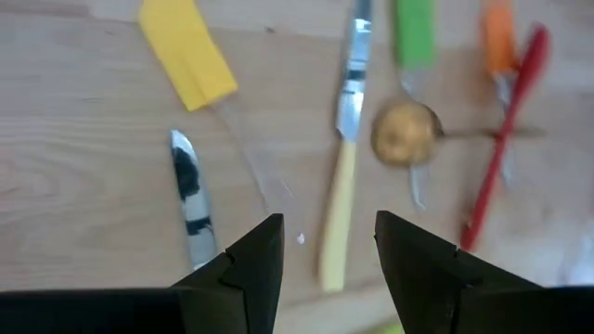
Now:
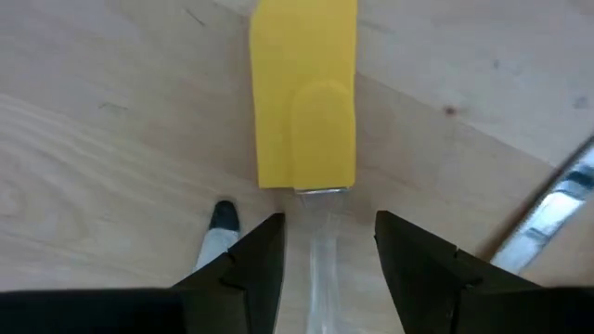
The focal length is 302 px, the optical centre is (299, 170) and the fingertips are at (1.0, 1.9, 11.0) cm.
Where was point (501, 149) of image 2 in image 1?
[309, 41]
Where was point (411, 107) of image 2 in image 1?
[248, 35]
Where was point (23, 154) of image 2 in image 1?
[38, 149]
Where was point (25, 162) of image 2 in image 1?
[41, 154]
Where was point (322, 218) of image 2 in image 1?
[235, 118]
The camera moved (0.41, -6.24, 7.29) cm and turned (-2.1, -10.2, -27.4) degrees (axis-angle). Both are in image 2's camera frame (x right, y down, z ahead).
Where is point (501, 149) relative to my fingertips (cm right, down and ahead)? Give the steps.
In image 1: (309, 41)
Lens distortion: small
With the camera's turn undone = (309, 41) rotated by (2.1, 10.2, 27.4) degrees = (427, 56)
Disparity in y = 56 - 149 = -93 px
Pixels from centre = 56 - 170 = -114 px
Depth = (focal length * move down - pixels from centre * move ahead) / disparity = (302 * (-6.24) - (-114) * 7.29) / (-93) = (-1884.48 - (-831.06)) / (-93) = -1053.42 / (-93) = 11.3 cm
Right of the camera = (x - centre x) * depth / focal length = (501 - 299) * 11.3 / 302 = 7.6 cm
Down from the camera = (y - centre y) * depth / focal length = (149 - 170) * 11.3 / 302 = -0.8 cm
Offset = (right, down, depth) - fingertips = (7.6, -0.8, 11.3) - (1.0, 1.9, 11.0) = (6.6, -2.7, 0.3) cm
Would the fingertips close on that exact spot? no
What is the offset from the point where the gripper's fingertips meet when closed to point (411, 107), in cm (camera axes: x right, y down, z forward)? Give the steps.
In image 1: (248, 35)
Lens distortion: small
With the camera's turn undone = (248, 35) rotated by (2.1, 10.2, 27.4) degrees = (372, 25)
Disparity in y = 25 - 107 = -82 px
Pixels from centre = 25 - 170 = -145 px
Depth = (focal length * move down - pixels from centre * move ahead) / disparity = (302 * (-6.24) - (-145) * 7.29) / (-82) = (-1884.48 - (-1057.05)) / (-82) = -827.43 / (-82) = 10.1 cm
Right of the camera = (x - centre x) * depth / focal length = (411 - 299) * 10.1 / 302 = 3.7 cm
Down from the camera = (y - centre y) * depth / focal length = (107 - 170) * 10.1 / 302 = -2.1 cm
Offset = (right, down, depth) - fingertips = (3.7, -2.1, 10.1) - (1.0, 1.9, 11.0) = (2.7, -4.0, -0.9) cm
Would the fingertips close on that exact spot? no
